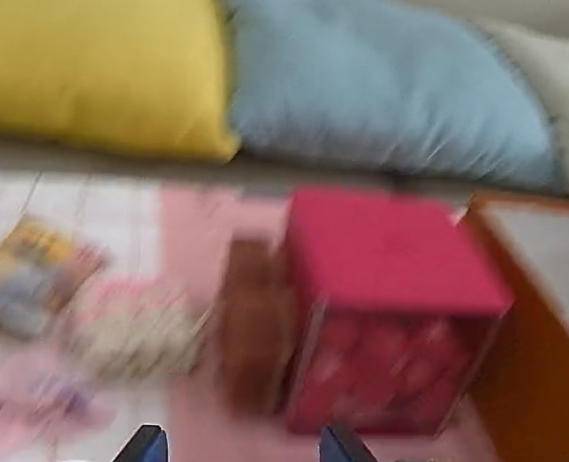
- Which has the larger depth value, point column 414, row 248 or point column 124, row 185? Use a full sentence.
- Of the pair point column 414, row 248 and point column 124, row 185, the one farther out is point column 124, row 185.
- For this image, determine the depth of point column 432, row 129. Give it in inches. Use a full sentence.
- From the lens, point column 432, row 129 is about 28.0 inches away.
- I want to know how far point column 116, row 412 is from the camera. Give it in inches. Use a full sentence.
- The camera sees point column 116, row 412 at a depth of 15.6 inches.
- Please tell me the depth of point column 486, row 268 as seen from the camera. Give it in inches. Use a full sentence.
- The camera sees point column 486, row 268 at a depth of 15.9 inches.
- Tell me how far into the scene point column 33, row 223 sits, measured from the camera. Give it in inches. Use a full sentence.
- Relative to the camera, point column 33, row 223 sits at a depth of 19.0 inches.
